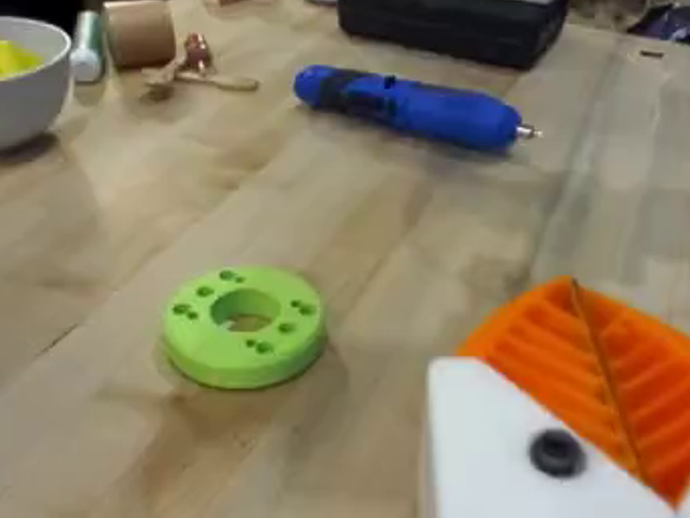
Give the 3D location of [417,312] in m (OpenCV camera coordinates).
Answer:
(0.045, 0.033, 0.446)

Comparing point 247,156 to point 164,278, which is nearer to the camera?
point 164,278

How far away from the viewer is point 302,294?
0.425 metres

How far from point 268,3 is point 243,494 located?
0.745 m

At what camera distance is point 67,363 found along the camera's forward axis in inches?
15.95

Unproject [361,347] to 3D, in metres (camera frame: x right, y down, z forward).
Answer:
(0.010, 0.050, 0.419)

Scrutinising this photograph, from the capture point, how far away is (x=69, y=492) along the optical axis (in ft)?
1.108

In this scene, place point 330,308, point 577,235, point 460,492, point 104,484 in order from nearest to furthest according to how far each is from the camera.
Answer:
point 460,492, point 104,484, point 330,308, point 577,235

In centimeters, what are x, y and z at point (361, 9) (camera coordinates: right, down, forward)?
(1.9, -27.6, 82.3)

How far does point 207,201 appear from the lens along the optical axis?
0.547m

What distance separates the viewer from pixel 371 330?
1.414 feet

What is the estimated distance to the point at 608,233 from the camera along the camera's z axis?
20.64 inches

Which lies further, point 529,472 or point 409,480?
point 409,480

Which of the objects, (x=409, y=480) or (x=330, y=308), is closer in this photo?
(x=409, y=480)

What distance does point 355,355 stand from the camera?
0.414m

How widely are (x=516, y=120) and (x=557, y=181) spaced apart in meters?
0.061

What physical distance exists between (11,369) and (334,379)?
171mm

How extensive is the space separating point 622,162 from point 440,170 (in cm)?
16.0

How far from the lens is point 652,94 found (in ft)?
2.441

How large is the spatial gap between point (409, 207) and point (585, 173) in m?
0.163

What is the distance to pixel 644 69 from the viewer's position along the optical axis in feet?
2.619

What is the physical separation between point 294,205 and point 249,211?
0.107 ft

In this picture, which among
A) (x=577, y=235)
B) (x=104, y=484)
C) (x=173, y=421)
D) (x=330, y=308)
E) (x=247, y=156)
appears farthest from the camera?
(x=247, y=156)
